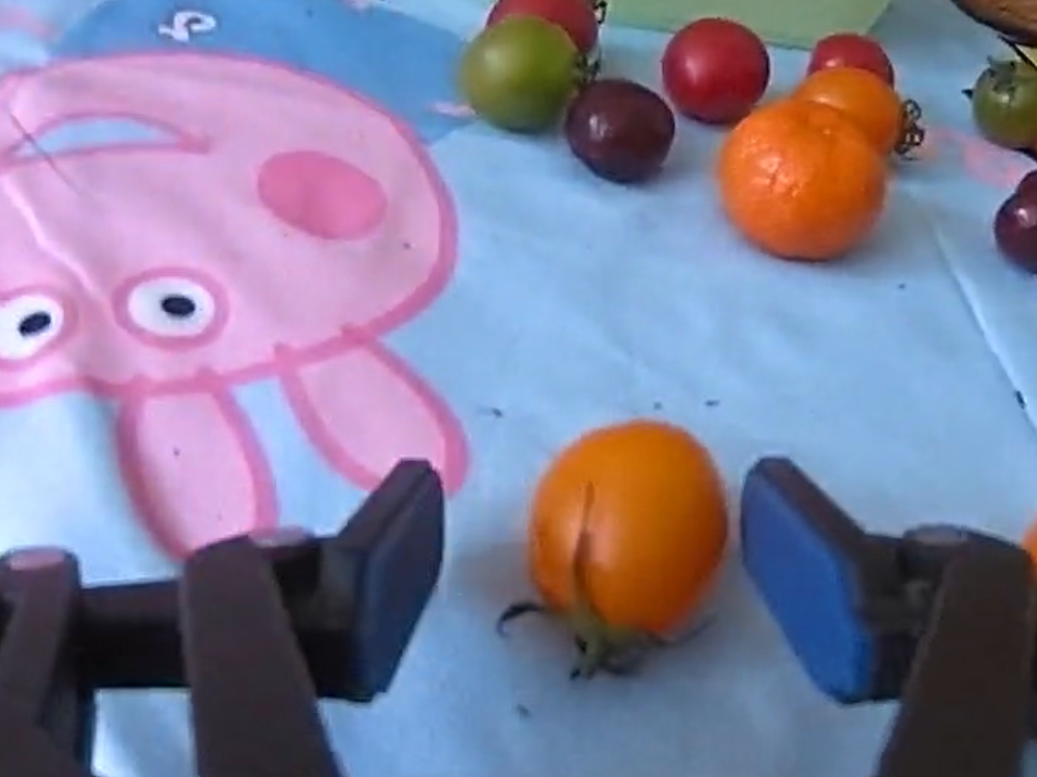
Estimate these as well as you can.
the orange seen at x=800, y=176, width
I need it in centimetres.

Looks like 3.8 centimetres.

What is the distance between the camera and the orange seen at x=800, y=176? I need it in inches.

Roughly 9.5 inches.

